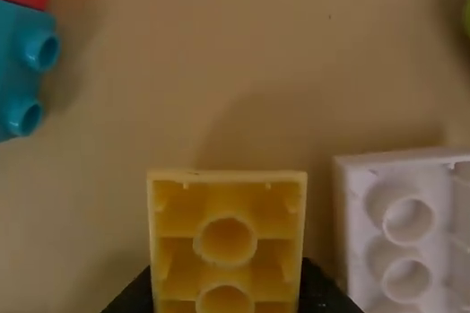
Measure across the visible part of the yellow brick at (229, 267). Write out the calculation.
Real size ≈ 3.3 cm
Edges: (150, 267), (300, 267)
Apparent size = 300 − 150 = 150 px
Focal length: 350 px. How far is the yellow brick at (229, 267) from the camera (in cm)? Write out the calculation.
Depth = focal length × real size / apparent size = 350 × 3.3 / 150 = 7.7 cm
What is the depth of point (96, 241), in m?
0.101
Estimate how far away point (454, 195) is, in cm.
8.2
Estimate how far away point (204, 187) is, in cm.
7.7
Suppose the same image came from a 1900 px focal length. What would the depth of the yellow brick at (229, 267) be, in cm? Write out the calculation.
Depth = focal length × real size / apparent size = 1900 × 3.3 / 150 = 41.8 cm
